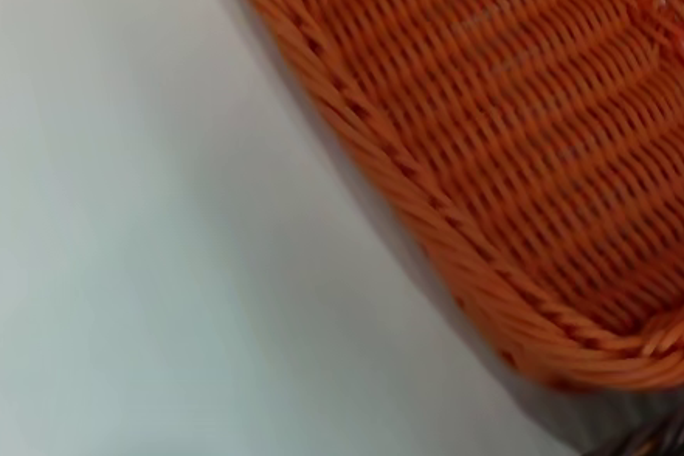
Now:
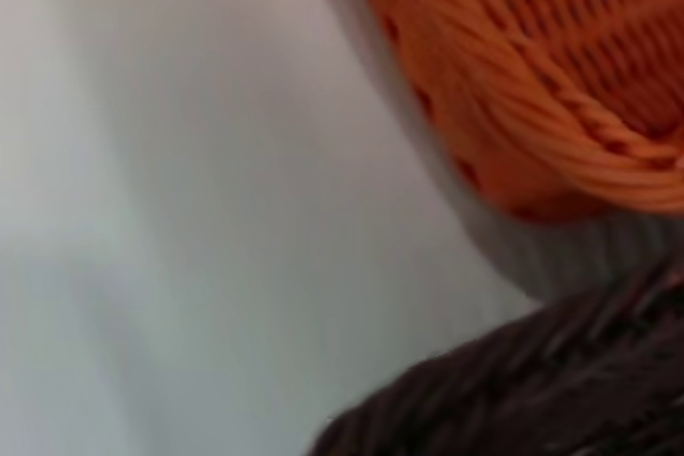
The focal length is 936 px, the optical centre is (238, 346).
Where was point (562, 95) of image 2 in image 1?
[543, 307]
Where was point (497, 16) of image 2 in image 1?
[483, 252]
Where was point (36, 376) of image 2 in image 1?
out of view
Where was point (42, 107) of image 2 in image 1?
[156, 343]
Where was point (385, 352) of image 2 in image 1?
out of view
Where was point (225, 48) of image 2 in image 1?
[294, 279]
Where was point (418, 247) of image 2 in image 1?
[470, 420]
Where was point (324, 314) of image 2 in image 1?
out of view
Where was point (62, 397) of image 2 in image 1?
out of view
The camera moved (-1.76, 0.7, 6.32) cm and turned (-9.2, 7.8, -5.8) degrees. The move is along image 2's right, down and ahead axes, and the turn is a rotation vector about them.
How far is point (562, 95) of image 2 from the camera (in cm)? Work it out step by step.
In image 1: (543, 307)
Lens distortion: small
With the camera's turn undone = (543, 307) rotated by (9.2, -7.8, 5.8) degrees = (421, 183)
Shift in x = 421 - 562 = -141 px
Pixels from centre = 421 - 238 = 183 px
Depth = (focal length * move right - pixels from centre * move ahead) / shift = (936 * (-1.76) - 183 * 6.32) / (-141) = (-1647.36 - 1156.56) / (-141) = -2803.92 / (-141) = 19.9 cm
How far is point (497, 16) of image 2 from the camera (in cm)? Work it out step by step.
In image 1: (483, 252)
Lens distortion: small
With the camera's turn undone = (483, 252) rotated by (9.2, -7.8, 5.8) degrees = (371, 120)
Shift in x = 371 - 497 = -126 px
Pixels from centre = 371 - 238 = 133 px
Depth = (focal length * move right - pixels from centre * move ahead) / shift = (936 * (-1.76) - 133 * 6.32) / (-126) = (-1647.36 - 840.56) / (-126) = -2487.92 / (-126) = 19.7 cm
